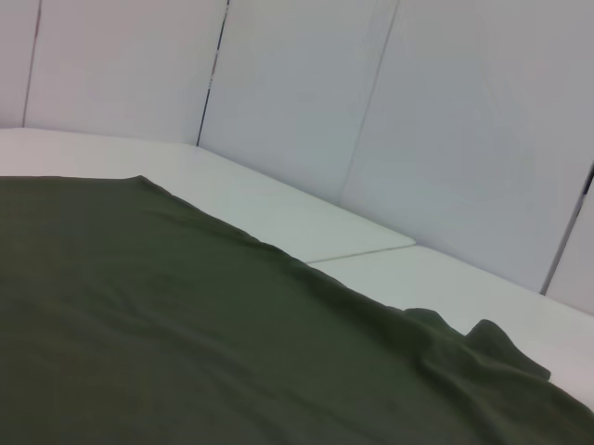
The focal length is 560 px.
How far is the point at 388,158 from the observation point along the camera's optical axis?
976 millimetres

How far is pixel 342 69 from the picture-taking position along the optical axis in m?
1.014

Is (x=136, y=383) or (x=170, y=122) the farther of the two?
(x=170, y=122)

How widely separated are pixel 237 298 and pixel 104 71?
671mm

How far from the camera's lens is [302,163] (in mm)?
1086

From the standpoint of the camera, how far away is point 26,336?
0.372 meters

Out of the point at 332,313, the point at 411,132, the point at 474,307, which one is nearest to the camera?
the point at 332,313

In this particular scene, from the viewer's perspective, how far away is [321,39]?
103.5 cm

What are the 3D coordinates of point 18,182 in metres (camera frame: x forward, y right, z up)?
(0.656, -0.313, 0.051)

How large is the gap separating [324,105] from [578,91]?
0.423 meters

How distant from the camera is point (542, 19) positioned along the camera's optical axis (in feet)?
2.656

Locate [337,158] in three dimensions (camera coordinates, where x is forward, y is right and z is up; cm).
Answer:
(103.8, 8.6, 12.4)

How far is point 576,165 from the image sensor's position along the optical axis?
2.626 feet

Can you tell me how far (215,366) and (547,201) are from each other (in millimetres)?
620

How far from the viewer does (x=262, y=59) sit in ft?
3.666

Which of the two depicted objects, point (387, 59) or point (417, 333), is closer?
point (417, 333)

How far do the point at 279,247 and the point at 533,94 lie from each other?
442 millimetres

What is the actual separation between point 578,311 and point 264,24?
0.749 metres

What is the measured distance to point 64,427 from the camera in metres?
0.301

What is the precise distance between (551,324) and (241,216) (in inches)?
16.67

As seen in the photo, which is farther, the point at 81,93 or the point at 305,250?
the point at 81,93

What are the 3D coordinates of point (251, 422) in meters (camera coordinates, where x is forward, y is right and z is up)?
(0.348, -0.024, -0.120)

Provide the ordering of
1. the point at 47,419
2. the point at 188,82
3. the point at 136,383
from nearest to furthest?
1. the point at 47,419
2. the point at 136,383
3. the point at 188,82
